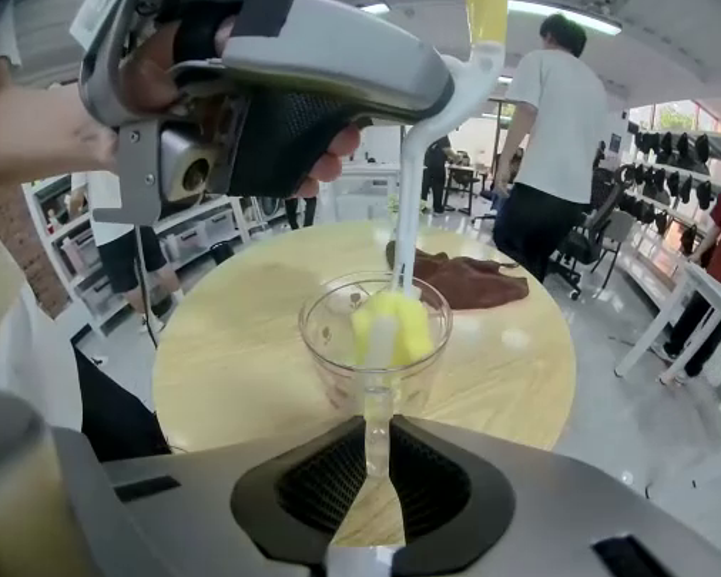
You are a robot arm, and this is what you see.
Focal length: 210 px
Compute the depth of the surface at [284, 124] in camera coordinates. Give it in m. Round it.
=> About 0.10 m
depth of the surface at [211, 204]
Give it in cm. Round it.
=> About 218 cm
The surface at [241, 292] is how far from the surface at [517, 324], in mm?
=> About 385 mm
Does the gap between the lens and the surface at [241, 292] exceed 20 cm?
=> Yes
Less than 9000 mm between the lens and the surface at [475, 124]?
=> Yes
